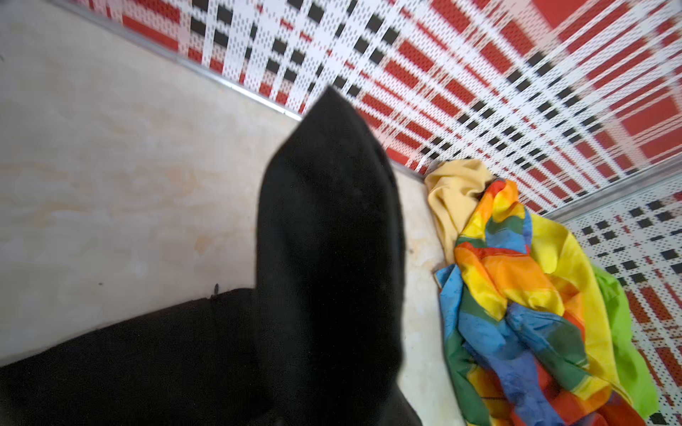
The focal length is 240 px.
From the camera, how far is pixel (478, 99)? (Unit: cm) Roughly is fine. Format: JSON

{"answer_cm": 46}

Is distance camera to pixel (445, 395) smaller than 50 centimeters? Format: JSON

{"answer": true}

What distance is there between pixel (168, 347) and pixel (503, 223)? (Unit: cm) Roughly is fine. Format: JSON

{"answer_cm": 58}

Let me know the depth of pixel (503, 223). (Unit: cm) Roughly is fine. Format: JSON

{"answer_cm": 51}

how far pixel (478, 99) from pixel (445, 395)
(Unit: cm) Roughly is fine. Format: JSON

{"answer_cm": 47}

Tell me the distance from the camera to pixel (447, 43). (Unit: cm) Roughly is fine. Format: JSON

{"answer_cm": 38}

distance from camera to pixel (534, 50)? (Unit: cm) Roughly is fine. Format: JSON

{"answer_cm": 39}

